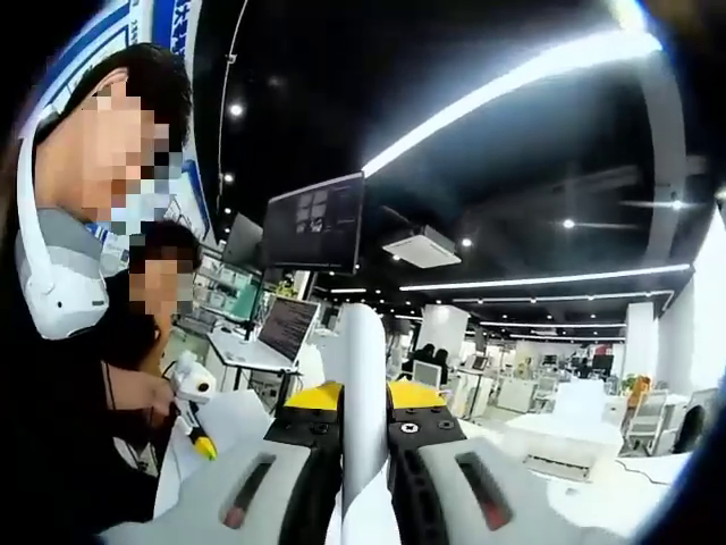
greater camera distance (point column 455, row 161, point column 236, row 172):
point column 236, row 172
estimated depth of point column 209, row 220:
4.4 metres
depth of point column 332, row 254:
0.8 metres
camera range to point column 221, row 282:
4.4 metres
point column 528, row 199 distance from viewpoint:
2.2 metres
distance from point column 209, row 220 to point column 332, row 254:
5.0 metres
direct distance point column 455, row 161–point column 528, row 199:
1.0 metres
